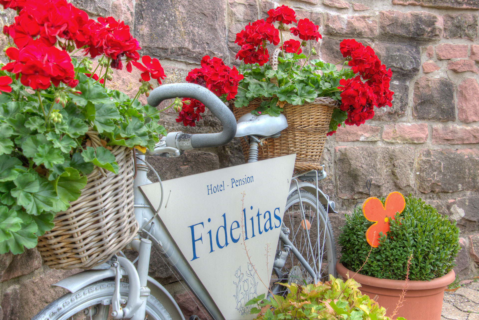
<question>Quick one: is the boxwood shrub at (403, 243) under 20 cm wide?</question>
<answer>no</answer>
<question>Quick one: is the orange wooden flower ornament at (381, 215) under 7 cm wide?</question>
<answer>no</answer>
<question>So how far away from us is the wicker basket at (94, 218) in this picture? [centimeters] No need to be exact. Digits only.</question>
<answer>94</answer>
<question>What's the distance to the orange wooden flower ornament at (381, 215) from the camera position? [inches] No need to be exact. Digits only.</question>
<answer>65</answer>
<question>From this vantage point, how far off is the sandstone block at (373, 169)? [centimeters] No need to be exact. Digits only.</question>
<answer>208</answer>
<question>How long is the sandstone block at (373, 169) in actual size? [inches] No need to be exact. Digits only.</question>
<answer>14</answer>
